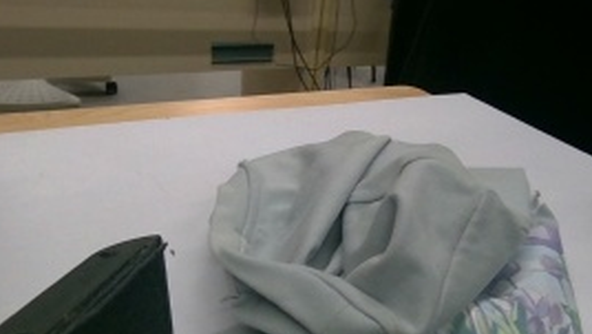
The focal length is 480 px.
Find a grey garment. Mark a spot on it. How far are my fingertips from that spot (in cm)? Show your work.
Where the fingertips would meet: pixel (379, 257), depth ≈ 11.4 cm
Grey garment: pixel (365, 235), depth ≈ 21.9 cm
Ahead = object depth - fingertip depth = 21.9 - 11.4 = 10.5 cm
Right of the fingertips ≈ 0.3 cm
Down from the fingertips ≈ -0.3 cm
Total distance = √(ahead² + right² + down²) = √(10.5² + 0.3² + (-0.3)²) = 10.5 cm
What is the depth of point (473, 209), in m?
0.210
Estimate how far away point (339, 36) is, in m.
1.600
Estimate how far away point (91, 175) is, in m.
0.346
